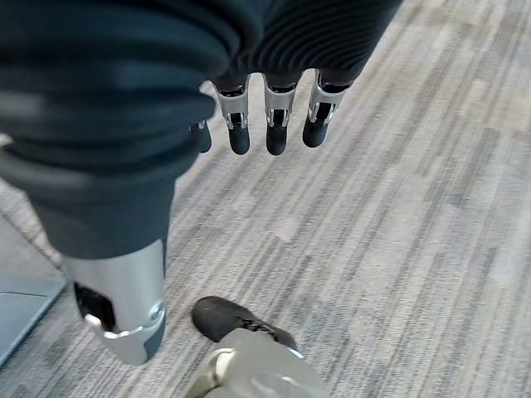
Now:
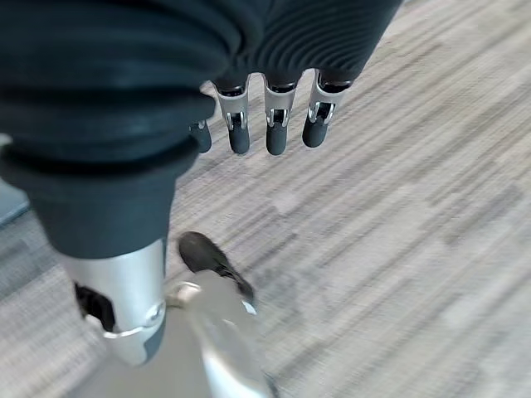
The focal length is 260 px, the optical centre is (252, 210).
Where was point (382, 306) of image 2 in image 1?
[432, 294]
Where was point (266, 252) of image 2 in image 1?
[289, 287]
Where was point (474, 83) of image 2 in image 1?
[403, 61]
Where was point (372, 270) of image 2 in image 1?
[402, 261]
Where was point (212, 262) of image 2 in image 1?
[236, 321]
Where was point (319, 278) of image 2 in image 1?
[355, 291]
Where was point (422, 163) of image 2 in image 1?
[395, 143]
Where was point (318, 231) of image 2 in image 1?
[330, 244]
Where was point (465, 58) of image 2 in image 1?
[385, 46]
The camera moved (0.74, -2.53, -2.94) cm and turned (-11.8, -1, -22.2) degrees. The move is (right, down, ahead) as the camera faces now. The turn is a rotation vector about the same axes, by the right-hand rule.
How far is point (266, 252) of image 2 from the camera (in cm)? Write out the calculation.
In image 1: (289, 287)
Lens distortion: small
Without the rotation = (289, 287) rotated by (11.8, 1, 22.2) degrees = (271, 241)
Parallax in y = 241 − 252 = -11 px
Pixels from centre = 241 − 210 = 31 px
Depth = (focal length × move down − pixels from centre × move ahead) ÷ parallax = (260 × (-2.53) − 31 × (-2.94)) ÷ (-11) = (-657.8 − (-91.14)) ÷ (-11) = -566.66 ÷ (-11) = 51.5 cm
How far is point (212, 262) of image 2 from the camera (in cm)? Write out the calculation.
In image 1: (236, 321)
Lens distortion: small
Without the rotation = (236, 321) rotated by (11.8, 1, 22.2) degrees = (213, 251)
Parallax in y = 251 − 262 = -11 px
Pixels from centre = 251 − 210 = 41 px
Depth = (focal length × move down − pixels from centre × move ahead) ÷ parallax = (260 × (-2.53) − 41 × (-2.94)) ÷ (-11) = (-657.8 − (-120.54)) ÷ (-11) = -537.26 ÷ (-11) = 48.8 cm
